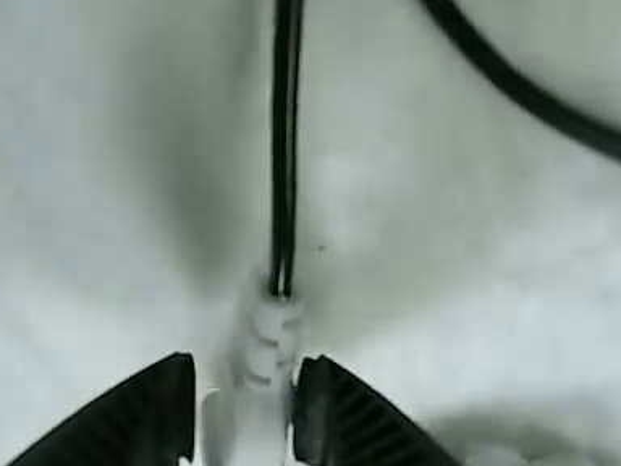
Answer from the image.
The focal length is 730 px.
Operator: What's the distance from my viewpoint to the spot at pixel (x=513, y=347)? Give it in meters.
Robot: 0.125m
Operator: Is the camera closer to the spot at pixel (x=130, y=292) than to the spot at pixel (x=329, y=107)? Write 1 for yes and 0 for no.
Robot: 0
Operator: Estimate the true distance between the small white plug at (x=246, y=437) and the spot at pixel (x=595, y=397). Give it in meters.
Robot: 0.060m
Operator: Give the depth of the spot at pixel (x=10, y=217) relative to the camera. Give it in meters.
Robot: 0.126m
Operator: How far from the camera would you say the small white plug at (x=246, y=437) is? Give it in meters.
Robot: 0.117m
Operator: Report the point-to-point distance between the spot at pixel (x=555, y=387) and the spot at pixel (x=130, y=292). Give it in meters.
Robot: 0.076m
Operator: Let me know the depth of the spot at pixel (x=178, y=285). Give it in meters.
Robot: 0.128m
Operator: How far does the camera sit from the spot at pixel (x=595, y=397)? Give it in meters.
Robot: 0.127m
